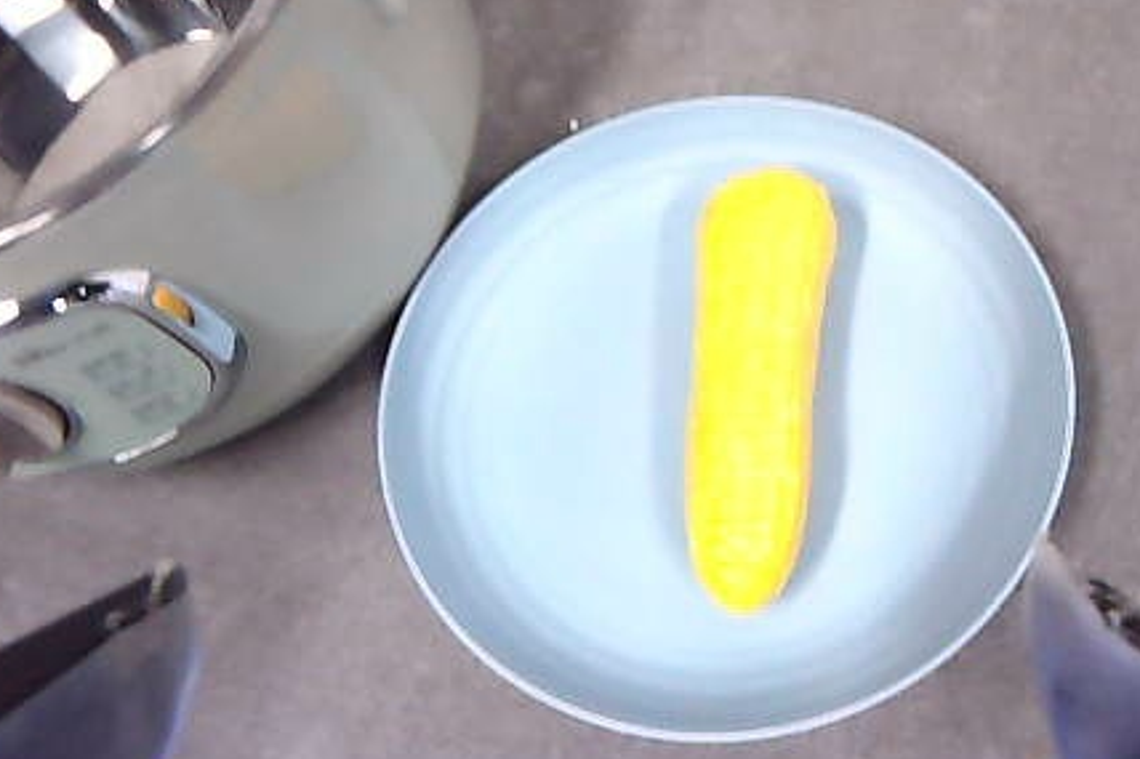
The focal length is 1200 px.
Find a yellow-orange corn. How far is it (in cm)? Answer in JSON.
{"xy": [760, 384], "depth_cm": 32.8}
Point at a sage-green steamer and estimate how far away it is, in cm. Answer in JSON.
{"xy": [320, 131], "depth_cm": 31.8}
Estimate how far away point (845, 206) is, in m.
0.380
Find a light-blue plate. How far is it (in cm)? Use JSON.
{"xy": [523, 454], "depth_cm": 37.1}
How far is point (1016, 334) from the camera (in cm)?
34.7
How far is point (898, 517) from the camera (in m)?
0.339
